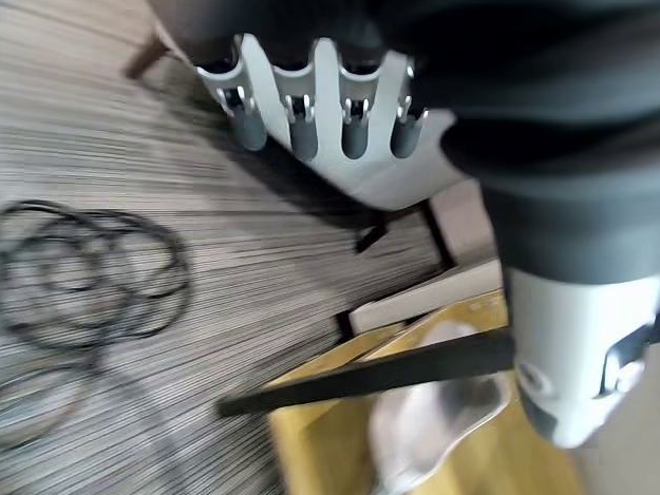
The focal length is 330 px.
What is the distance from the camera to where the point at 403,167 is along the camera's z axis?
585 millimetres

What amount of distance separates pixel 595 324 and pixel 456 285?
505 mm

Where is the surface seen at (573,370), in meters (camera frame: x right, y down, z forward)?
(0.064, 0.033, 0.084)

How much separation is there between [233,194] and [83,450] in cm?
46.4

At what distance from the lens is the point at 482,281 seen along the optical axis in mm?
523

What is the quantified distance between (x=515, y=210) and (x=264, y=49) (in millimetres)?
69

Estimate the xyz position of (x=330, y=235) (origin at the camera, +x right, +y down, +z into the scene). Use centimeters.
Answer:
(-0.1, -2.9, 80.5)

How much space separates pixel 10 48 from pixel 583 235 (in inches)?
31.04

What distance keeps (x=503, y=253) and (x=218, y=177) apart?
0.66 metres

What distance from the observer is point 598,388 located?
0.280ft

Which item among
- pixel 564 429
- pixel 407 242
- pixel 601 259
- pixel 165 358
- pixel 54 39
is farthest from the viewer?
pixel 407 242

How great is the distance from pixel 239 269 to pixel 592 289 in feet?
1.93

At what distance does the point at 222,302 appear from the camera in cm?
56.3

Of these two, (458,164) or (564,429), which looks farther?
(564,429)

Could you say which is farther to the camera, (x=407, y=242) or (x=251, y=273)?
(x=407, y=242)

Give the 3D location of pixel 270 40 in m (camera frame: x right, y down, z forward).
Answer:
(-0.013, -0.045, 0.075)

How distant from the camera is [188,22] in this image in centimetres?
7.3

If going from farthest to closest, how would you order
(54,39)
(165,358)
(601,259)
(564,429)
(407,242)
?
(407,242) > (54,39) > (165,358) > (564,429) > (601,259)

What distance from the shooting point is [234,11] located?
0.225 ft

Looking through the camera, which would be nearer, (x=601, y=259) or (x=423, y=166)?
(x=601, y=259)

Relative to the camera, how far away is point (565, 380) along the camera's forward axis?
87 mm

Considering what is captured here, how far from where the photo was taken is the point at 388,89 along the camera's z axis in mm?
478

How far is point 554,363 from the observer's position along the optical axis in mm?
86
